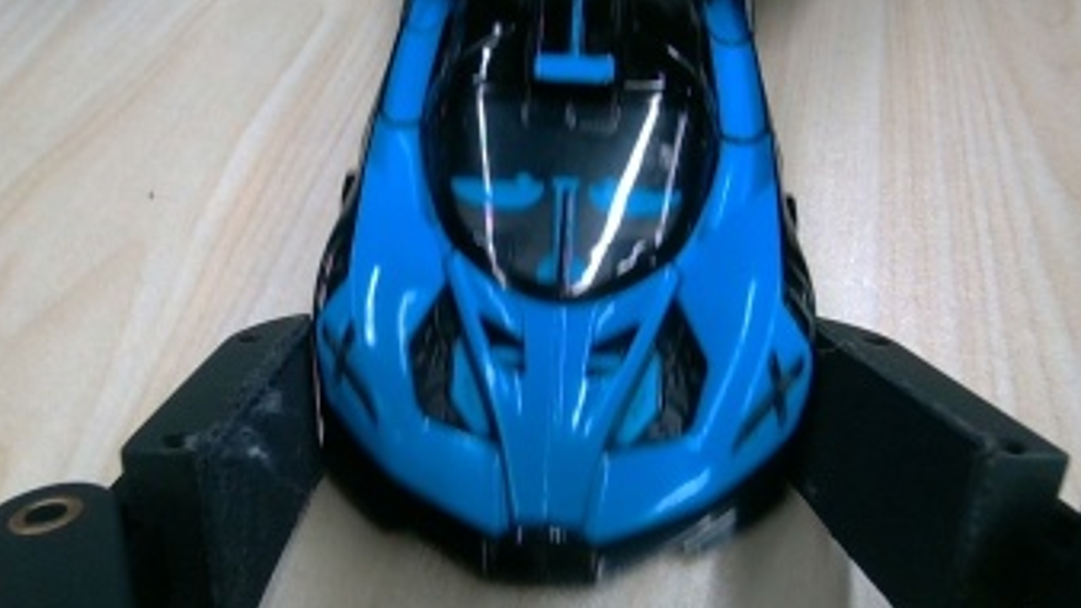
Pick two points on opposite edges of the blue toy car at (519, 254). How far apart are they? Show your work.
Real span: about 6.0 cm
Endpoints: (327, 254), (801, 254)
Apparent span = 801 - 327 = 474 px
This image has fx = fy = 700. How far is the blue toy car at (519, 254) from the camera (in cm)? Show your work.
Depth = focal length * real span / apparent span = 700 * 6.0 / 474 = 8.9 cm
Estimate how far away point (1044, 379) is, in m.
0.109
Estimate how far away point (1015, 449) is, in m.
0.062
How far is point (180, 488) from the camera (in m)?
0.063
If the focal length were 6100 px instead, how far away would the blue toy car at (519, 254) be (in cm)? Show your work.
Depth = focal length * real span / apparent span = 6100 * 6.0 / 474 = 77.2 cm
